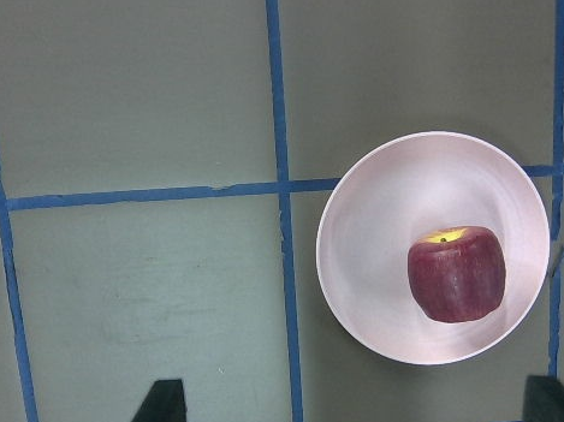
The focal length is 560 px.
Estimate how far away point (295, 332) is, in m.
0.502
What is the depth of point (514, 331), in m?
0.511
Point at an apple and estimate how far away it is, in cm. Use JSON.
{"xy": [456, 268], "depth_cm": 41.9}
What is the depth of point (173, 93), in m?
0.463
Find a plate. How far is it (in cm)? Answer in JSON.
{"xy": [421, 184], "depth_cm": 48.1}
